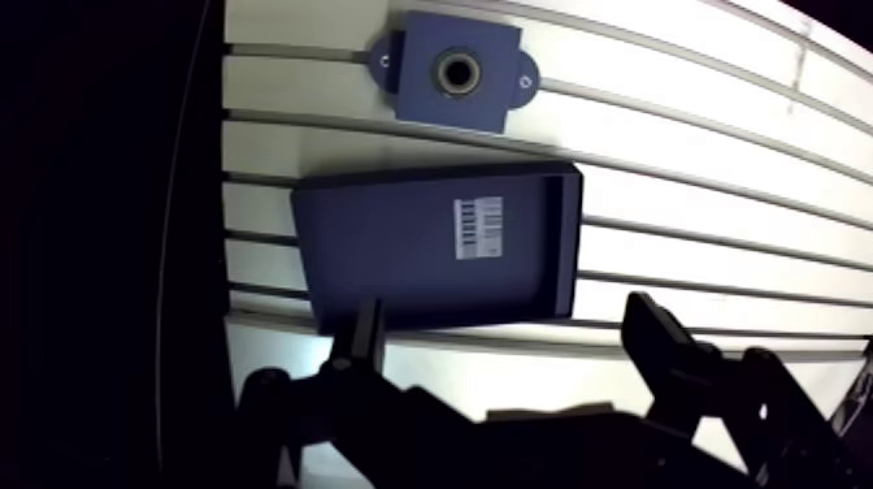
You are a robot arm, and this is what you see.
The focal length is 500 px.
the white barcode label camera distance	38.2cm
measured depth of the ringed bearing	31.2cm
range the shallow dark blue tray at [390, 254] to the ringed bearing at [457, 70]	15.3cm
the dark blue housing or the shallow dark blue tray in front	The dark blue housing
